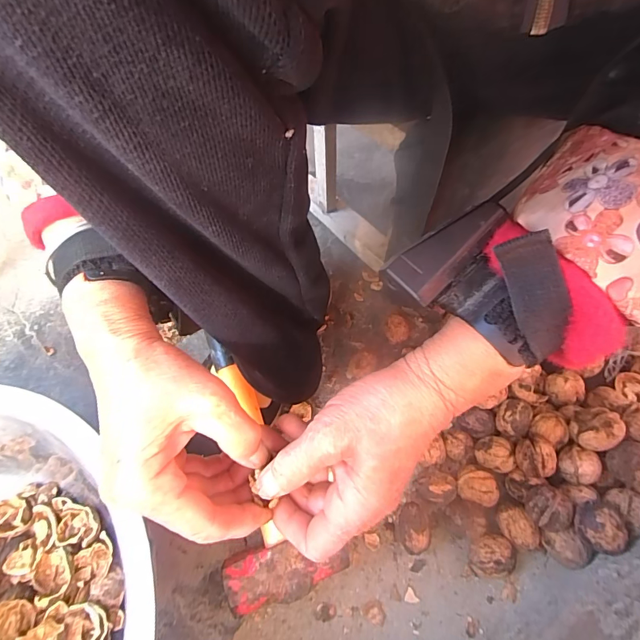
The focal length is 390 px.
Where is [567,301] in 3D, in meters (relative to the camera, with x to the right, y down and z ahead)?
(0.106, -0.008, 0.168)

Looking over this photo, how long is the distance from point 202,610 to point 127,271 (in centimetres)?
26.1

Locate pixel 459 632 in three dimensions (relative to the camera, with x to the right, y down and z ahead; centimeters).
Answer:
(10.4, 23.2, 29.2)

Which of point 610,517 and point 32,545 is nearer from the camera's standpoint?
point 610,517

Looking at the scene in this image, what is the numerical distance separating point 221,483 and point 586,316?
0.207 meters

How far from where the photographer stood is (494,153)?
334 mm

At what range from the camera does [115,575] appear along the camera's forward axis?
0.291 meters

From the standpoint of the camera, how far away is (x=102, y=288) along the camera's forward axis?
0.686ft

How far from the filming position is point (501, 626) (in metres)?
0.291

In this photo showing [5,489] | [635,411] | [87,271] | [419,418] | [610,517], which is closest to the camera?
[419,418]

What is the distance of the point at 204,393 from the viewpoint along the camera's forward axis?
0.189 m

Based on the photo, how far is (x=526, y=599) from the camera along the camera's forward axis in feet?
0.979

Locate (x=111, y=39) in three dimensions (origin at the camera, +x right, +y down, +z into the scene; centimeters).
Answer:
(-5.6, -7.6, 10.6)

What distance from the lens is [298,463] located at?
0.193 metres

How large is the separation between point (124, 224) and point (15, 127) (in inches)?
1.81

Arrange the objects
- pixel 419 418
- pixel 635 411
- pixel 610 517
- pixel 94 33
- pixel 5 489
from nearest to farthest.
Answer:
pixel 94 33, pixel 419 418, pixel 610 517, pixel 635 411, pixel 5 489

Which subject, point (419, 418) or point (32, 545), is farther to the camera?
point (32, 545)

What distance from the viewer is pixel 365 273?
1.562 ft

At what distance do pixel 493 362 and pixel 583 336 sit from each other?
0.125 ft

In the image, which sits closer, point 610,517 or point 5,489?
point 610,517

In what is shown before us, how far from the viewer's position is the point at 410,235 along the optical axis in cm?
33.4

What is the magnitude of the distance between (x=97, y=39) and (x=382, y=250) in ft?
1.255

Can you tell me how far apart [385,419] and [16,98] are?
181 millimetres
